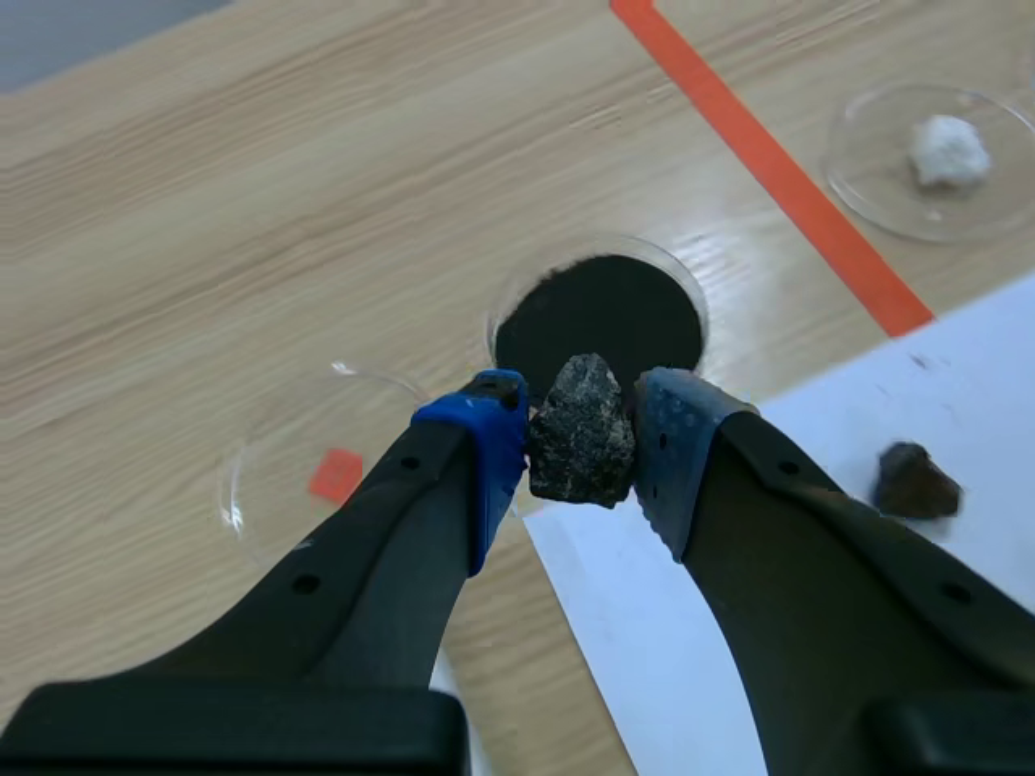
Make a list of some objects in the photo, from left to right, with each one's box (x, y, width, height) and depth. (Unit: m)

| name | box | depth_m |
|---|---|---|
| petri dish | [217, 362, 208, 205] | 0.259 |
| red square | [309, 448, 53, 56] | 0.252 |
| black powder | [495, 255, 208, 151] | 0.260 |
| white paper sheet | [526, 275, 509, 501] | 0.231 |
| red tape strip | [611, 0, 324, 336] | 0.260 |
| petri dish | [825, 84, 210, 158] | 0.278 |
| white rock | [910, 115, 81, 73] | 0.261 |

